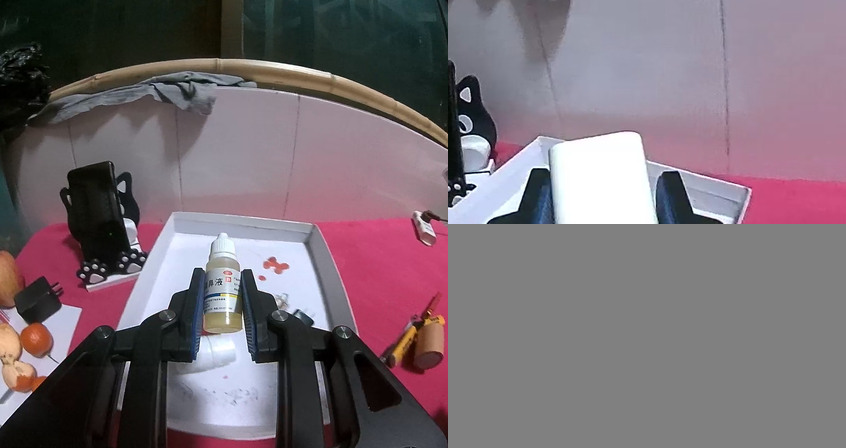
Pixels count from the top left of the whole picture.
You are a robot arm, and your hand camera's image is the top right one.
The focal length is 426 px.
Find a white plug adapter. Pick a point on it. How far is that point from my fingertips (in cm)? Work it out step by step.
Where the fingertips would meet: at (608, 187), depth ≈ 12.9 cm
White plug adapter: at (601, 197), depth ≈ 10.5 cm
Forward = object depth - fingertip depth = 10.5 - 12.9 = -2.4 cm
Right of the fingertips ≈ -0.2 cm
Down from the fingertips ≈ -0.4 cm
Straight-line distance = √(forward² + right² + down²) = √((-2.4)² + (-0.2)² + (-0.4)²) = 2.4 cm
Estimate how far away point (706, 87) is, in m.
0.408
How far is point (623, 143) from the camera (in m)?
0.114
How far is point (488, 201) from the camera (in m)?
0.428
